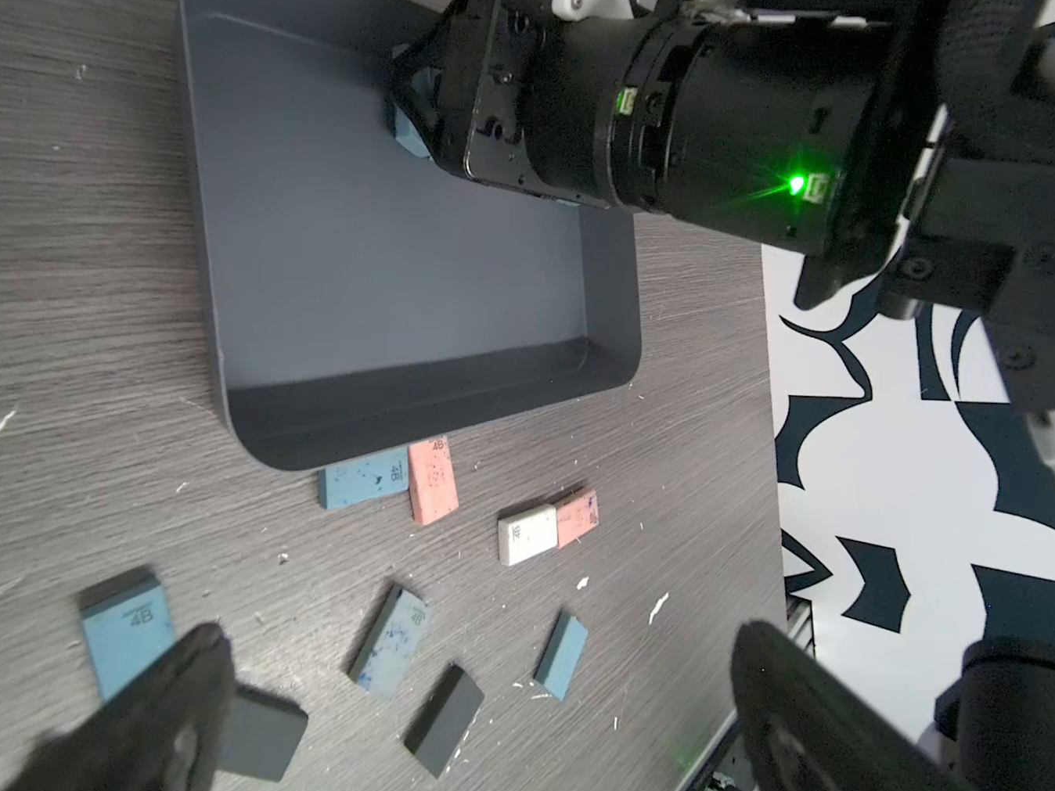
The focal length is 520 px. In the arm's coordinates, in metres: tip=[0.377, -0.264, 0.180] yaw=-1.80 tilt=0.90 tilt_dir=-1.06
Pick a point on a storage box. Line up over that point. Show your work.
Storage box: at (398, 297)
Where the gripper would land: (205, 520)
Offset right in the image ≈ 0.088 m
Offset up in the image ≈ 0.097 m
Image right, in the arm's axes = (cos(yaw), sin(yaw)) = (cos(-1.80), sin(-1.80)) = (-0.227, -0.974)
Image up, in the arm's axes = (-sin(yaw), cos(yaw)) = (0.974, -0.227)
Move = offset right × image right + offset up × image up = 0.088 × (-0.227, -0.974) + 0.097 × (0.974, -0.227) = (0.075, -0.108) m
Goal = tip + move = (0.377, -0.264) + (0.075, -0.108) = (0.452, -0.372) m
Distance to move = √(0.075² + (-0.108)²) = 0.131 m
Lined up before the move (within 0.02 m)? 0.131 ≥ 0.02, so no
